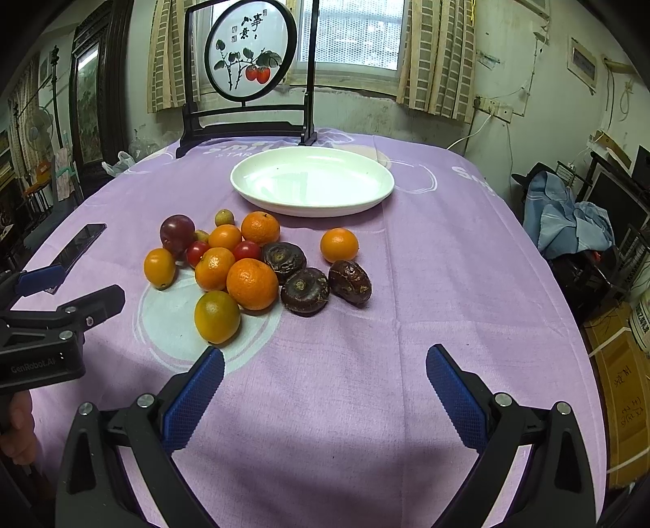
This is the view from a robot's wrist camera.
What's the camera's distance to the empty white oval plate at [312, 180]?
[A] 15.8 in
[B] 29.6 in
A
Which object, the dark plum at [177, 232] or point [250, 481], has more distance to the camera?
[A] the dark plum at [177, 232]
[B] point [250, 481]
A
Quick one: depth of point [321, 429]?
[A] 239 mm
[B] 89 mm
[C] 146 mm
C
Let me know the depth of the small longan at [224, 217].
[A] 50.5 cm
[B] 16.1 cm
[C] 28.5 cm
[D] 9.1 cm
C
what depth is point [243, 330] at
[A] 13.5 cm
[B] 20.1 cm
B
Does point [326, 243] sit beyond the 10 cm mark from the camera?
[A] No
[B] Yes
B
